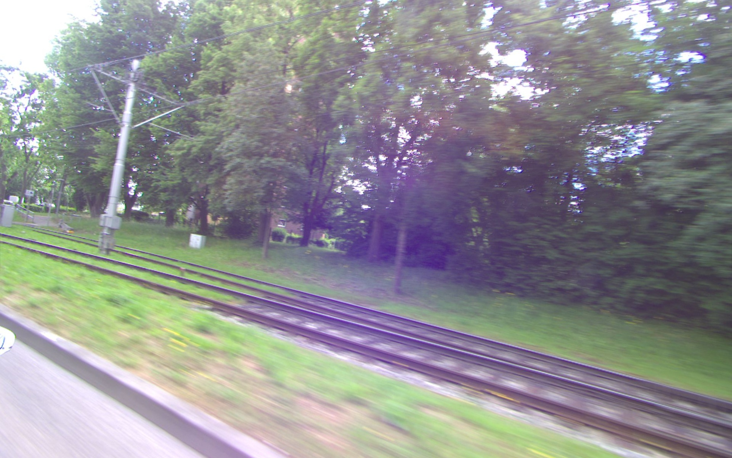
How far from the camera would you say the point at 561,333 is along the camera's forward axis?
435 inches

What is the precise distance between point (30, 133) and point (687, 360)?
5796 cm

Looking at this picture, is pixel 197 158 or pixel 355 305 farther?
pixel 197 158

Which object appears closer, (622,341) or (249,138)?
(622,341)

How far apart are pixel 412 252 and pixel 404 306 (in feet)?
34.9

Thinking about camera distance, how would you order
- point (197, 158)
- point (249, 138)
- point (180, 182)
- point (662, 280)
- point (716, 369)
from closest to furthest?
1. point (716, 369)
2. point (662, 280)
3. point (249, 138)
4. point (180, 182)
5. point (197, 158)

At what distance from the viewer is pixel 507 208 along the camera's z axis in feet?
51.7

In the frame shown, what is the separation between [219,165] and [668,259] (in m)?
23.4

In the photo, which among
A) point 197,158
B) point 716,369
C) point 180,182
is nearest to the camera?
point 716,369

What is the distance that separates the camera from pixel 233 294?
411 inches

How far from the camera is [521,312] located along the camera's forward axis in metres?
13.6

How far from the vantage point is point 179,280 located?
11698mm

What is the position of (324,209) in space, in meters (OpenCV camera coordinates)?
(-4.37, -2.90, 37.96)

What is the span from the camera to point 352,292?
1467 cm

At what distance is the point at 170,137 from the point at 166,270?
17833mm

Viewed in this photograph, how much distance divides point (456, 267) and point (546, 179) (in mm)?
5511

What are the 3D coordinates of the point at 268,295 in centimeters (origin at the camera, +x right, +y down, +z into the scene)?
(-300, 162, 1137)

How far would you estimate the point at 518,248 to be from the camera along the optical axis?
14639mm

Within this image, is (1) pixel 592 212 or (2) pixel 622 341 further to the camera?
(1) pixel 592 212

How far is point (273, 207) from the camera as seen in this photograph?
18.4 meters

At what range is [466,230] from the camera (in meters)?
17.9

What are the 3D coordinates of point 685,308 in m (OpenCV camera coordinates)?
(10.58, 2.21, 12.52)

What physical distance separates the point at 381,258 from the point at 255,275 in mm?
9615
